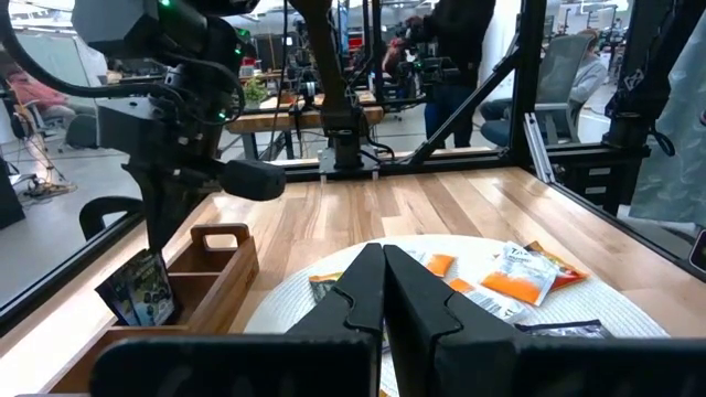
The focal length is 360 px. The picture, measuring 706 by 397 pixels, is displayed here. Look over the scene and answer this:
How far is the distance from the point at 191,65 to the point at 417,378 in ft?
1.020

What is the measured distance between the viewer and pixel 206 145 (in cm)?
32.0

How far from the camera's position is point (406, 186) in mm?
697

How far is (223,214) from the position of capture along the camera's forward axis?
0.634 meters

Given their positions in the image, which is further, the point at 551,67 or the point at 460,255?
the point at 551,67

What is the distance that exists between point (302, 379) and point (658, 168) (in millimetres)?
900

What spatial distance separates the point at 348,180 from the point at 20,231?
3138 millimetres

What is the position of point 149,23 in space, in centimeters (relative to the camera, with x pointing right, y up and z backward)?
(-14.5, 12.5, -24.8)

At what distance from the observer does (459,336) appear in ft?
0.188

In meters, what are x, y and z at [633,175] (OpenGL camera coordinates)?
(0.533, 0.050, -0.678)

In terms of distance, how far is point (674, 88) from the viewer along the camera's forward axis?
655 mm

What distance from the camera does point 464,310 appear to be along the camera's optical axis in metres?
0.067

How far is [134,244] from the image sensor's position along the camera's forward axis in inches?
21.51

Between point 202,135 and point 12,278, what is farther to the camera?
point 12,278

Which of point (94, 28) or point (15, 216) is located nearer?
point (94, 28)

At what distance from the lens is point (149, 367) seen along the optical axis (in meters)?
0.035

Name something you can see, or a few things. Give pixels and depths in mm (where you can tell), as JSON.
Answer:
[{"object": "sachet", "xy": [139, 289], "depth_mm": 325}, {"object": "person", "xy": [452, 55]}]

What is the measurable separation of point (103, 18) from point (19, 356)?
0.335m
